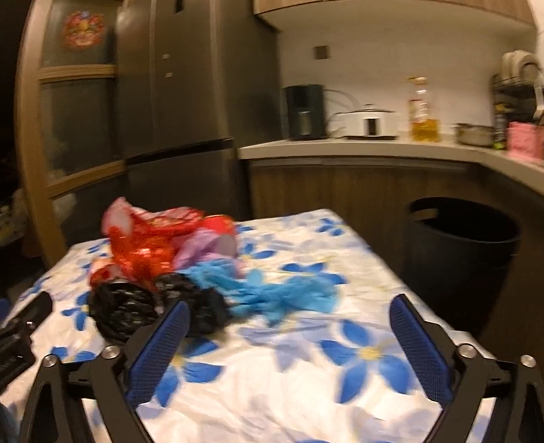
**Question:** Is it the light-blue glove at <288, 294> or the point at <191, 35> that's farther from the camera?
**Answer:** The point at <191, 35> is the farther one.

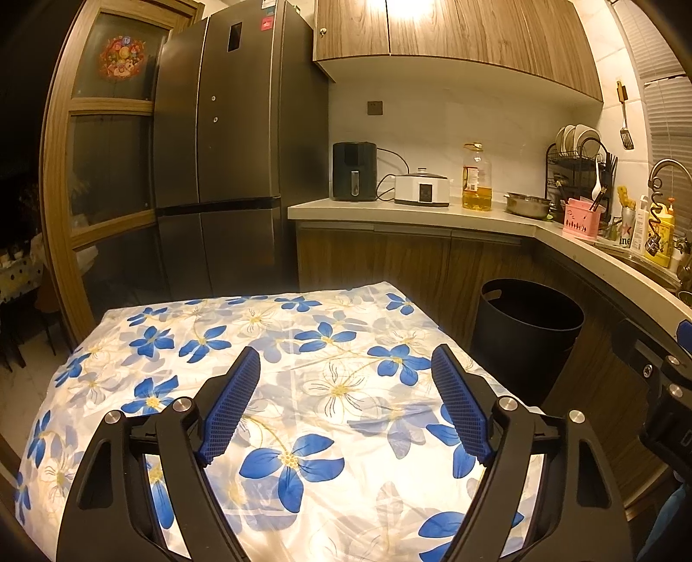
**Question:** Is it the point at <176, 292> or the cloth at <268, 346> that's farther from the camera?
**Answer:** The point at <176, 292> is the farther one.

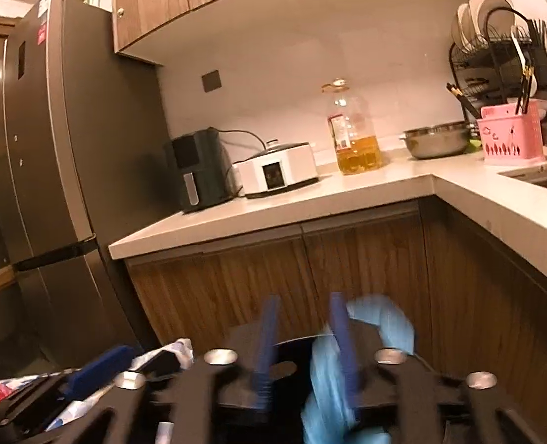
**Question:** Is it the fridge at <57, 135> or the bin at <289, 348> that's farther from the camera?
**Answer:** The fridge is the farther one.

